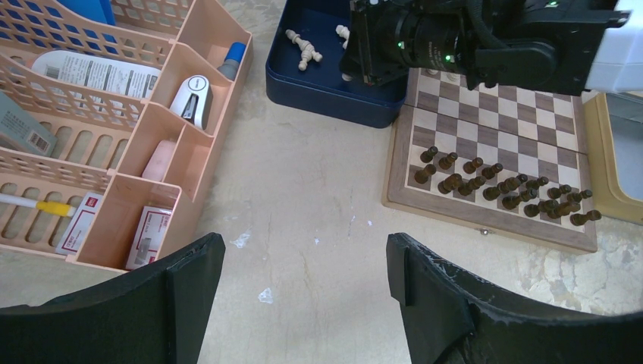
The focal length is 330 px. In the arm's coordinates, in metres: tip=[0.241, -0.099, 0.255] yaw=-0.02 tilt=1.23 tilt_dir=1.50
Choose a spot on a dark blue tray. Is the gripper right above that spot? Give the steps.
Dark blue tray: pixel (313, 90)
Spot straight below the gripper: (287, 288)
Error right in the picture: about 0.019 m
Error up in the picture: about 0.231 m
Picture right, in the arm's axes = (cos(yaw), sin(yaw)) = (cos(-0.02), sin(-0.02)) = (1.000, -0.020)
Picture up, in the arm's axes = (-sin(yaw), cos(yaw)) = (0.020, 1.000)
Move = error right * picture right + error up * picture up = 0.019 * (1.000, -0.020) + 0.231 * (0.020, 1.000) = (0.024, 0.231) m
Goal = tip + move = (0.241, -0.099) + (0.024, 0.231) = (0.265, 0.132) m
Length of the move = sqrt(0.024^2 + 0.231^2) = 0.232 m
Lined up (within 0.02 m)? 0.232 >= 0.02, so no
